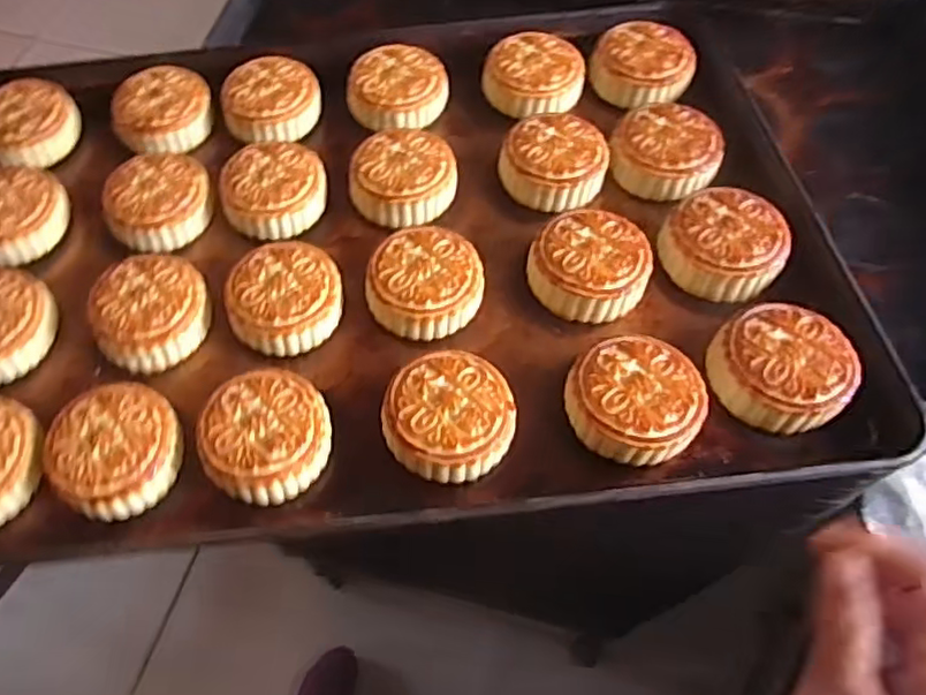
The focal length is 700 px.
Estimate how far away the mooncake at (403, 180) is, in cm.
50.2
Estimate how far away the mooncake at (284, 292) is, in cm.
45.4
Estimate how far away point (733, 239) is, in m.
0.442
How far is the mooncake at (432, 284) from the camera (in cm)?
45.3
